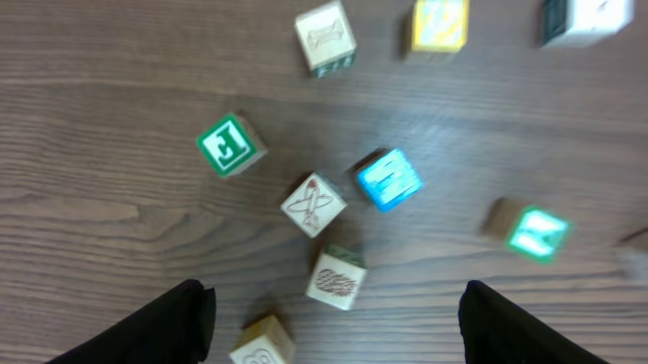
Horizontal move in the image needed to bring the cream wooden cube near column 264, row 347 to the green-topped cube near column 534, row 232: right.
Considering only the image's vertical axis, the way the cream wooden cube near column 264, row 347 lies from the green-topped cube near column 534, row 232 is down.
